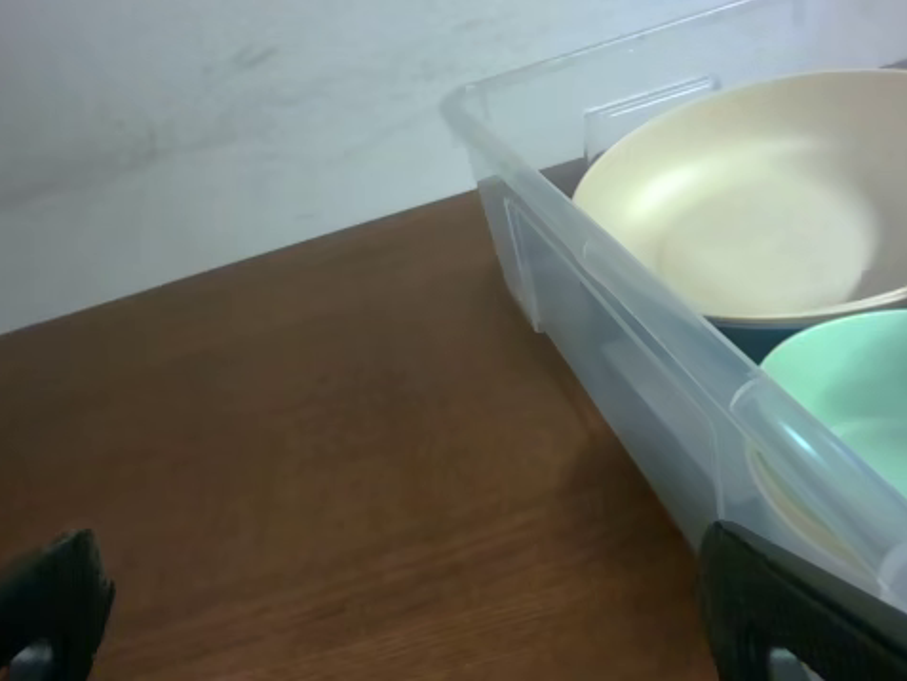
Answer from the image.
**Is the small bowl at pixel 805,196 on the left or right of the gripper as seen in the photo?**
Right, judging by the image.

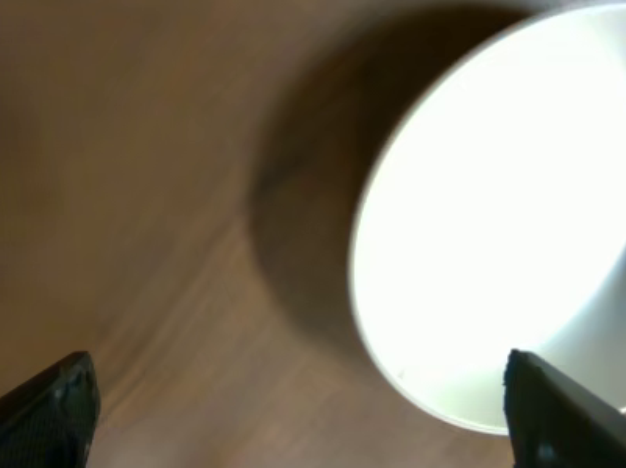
**Is the white bowl at pixel 573,225 on the left or right of the gripper as seen in the photo?**
Right, judging by the image.

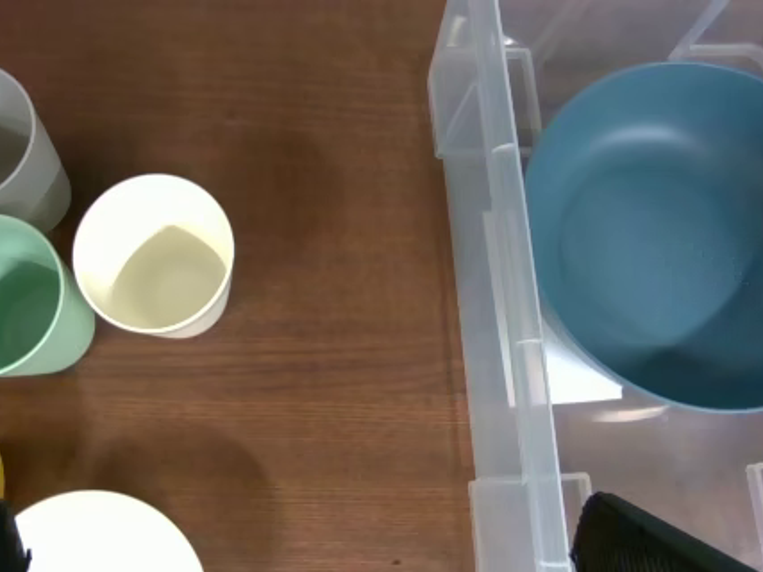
**Is the blue bowl at pixel 703,199 on the left or right of the gripper as seen in the photo?**
Right, judging by the image.

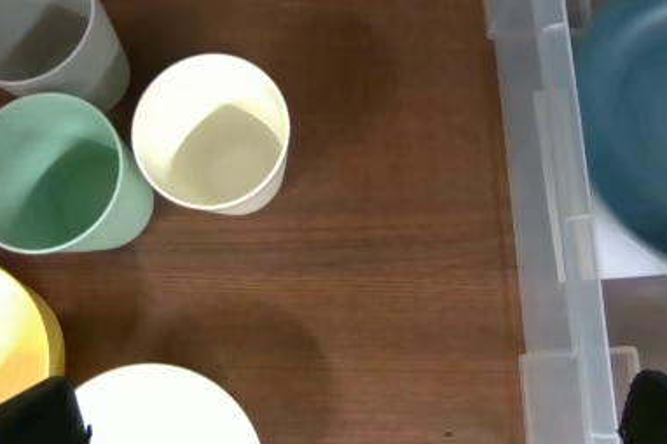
**Is the green cup at pixel 56,193 on the left or right of the gripper as seen in the photo?**
Left, judging by the image.

